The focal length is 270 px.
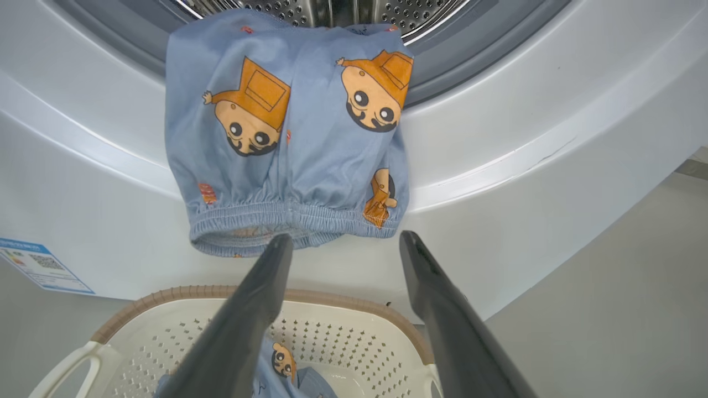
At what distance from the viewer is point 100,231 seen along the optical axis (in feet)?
0.745

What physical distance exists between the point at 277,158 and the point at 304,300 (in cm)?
16.6

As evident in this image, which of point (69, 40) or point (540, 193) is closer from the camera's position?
point (69, 40)

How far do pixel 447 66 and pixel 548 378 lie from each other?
0.480 m

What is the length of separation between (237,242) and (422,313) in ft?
0.496

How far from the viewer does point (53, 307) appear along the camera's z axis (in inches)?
12.78

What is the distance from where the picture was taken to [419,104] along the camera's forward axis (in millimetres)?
174

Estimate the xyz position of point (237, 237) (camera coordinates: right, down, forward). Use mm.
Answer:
(-80, 31, 187)

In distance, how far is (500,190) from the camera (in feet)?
0.656

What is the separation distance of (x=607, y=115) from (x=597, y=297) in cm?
54.4

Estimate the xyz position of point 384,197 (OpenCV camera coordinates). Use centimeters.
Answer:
(2.1, 0.3, 18.7)

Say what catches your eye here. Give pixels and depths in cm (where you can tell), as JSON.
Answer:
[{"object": "hanging garment", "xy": [309, 161], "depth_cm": 15.5}, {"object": "cropped drum", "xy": [425, 14]}, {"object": "washing machine", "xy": [498, 139], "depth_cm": 18.7}, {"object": "sticker", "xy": [41, 265]}]

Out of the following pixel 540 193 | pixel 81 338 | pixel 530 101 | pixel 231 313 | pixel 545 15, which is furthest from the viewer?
pixel 81 338

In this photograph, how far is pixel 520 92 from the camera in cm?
16.5

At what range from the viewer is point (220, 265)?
266 mm

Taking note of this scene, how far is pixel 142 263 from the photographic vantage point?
0.265 m

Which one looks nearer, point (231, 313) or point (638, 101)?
point (231, 313)

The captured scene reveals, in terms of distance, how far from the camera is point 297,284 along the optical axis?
296mm
